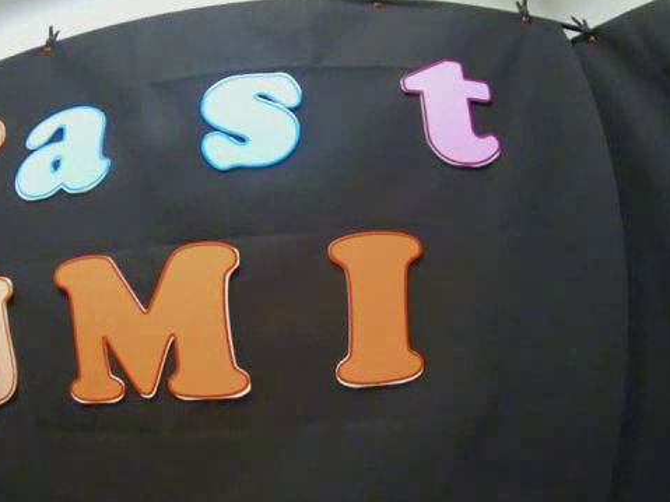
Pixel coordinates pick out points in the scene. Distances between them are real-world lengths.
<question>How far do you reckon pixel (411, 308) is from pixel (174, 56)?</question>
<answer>74.5 centimeters</answer>
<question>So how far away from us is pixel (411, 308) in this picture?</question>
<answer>79.1 centimeters</answer>
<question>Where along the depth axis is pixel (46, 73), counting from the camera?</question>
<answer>81.4 centimeters</answer>
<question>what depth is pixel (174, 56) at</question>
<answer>82.8 centimeters</answer>
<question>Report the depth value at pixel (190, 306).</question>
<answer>75.4 centimeters</answer>
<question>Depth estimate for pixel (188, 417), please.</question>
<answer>72.8 centimeters</answer>
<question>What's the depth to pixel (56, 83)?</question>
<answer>81.0 centimeters</answer>
